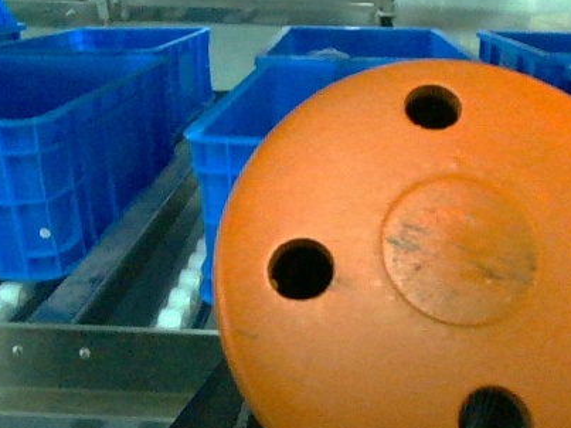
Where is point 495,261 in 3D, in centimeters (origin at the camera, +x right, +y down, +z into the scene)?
(2.9, 0.7, 7.6)

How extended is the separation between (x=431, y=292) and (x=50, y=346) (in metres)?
0.486

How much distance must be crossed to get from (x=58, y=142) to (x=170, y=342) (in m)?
0.221

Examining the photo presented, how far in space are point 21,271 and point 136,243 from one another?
0.112 meters

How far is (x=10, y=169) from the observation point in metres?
0.535

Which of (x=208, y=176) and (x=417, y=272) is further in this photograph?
(x=208, y=176)

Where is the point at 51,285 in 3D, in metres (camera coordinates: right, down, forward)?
(-0.244, 0.075, 0.617)

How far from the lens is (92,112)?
24.78 inches

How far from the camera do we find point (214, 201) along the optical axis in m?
0.504

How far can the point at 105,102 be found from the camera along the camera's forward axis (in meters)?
0.658

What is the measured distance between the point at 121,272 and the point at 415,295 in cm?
54.3

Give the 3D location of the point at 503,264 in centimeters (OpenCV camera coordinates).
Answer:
(3.0, 0.7, 7.6)

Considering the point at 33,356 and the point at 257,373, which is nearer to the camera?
the point at 257,373

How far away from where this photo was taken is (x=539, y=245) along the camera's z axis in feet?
0.249

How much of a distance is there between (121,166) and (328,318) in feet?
2.239

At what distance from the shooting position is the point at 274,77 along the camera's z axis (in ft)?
2.830

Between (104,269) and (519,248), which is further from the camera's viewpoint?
(104,269)

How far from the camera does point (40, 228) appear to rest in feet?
1.860

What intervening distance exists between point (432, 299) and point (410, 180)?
0.057 ft

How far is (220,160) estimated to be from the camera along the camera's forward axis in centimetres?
48.4

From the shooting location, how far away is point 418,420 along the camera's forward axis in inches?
2.80
